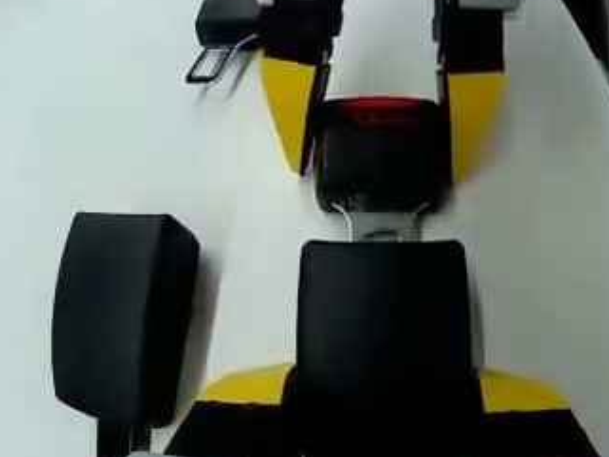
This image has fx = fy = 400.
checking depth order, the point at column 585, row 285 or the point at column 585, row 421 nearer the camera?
Should be the point at column 585, row 421.
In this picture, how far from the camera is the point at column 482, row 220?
I'd say 14.7cm.
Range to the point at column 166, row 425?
Maybe 12.6cm.
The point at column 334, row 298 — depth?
Maybe 10.7cm.
